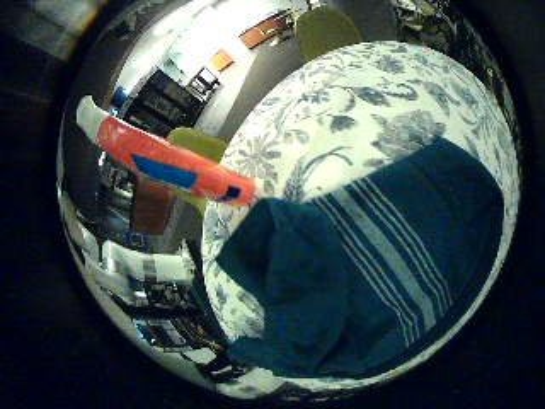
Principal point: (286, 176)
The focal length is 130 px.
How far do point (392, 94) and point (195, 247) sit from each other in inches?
26.48

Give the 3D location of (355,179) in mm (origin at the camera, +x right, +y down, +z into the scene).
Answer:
(69, 9, 127)

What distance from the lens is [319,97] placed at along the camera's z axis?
0.20 meters

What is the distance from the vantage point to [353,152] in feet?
0.49

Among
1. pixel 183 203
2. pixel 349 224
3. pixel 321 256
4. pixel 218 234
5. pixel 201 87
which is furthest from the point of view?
pixel 201 87

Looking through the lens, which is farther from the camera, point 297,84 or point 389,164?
point 297,84

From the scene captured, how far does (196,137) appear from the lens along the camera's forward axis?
56.5cm

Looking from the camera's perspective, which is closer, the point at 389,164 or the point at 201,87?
the point at 389,164

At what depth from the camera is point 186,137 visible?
0.53 m

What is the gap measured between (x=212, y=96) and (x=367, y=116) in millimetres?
4326

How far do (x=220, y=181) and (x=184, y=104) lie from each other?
4006 mm

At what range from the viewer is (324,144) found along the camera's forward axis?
6.67 inches

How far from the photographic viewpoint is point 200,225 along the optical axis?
147.0 cm

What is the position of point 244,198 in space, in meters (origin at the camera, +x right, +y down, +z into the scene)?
(-0.063, 0.037, 0.167)

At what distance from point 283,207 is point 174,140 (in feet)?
2.40

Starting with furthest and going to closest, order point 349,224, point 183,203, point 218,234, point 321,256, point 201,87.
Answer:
point 201,87, point 183,203, point 218,234, point 349,224, point 321,256

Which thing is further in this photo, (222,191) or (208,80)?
(208,80)

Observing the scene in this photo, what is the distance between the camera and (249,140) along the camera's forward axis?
0.24m

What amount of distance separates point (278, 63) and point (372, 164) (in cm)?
294.0

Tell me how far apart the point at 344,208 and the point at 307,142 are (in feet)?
0.34

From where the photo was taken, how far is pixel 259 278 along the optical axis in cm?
10.6

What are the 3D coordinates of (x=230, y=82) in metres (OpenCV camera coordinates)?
(-1.599, -2.372, 2.797)

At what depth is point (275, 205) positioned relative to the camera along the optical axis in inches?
4.25
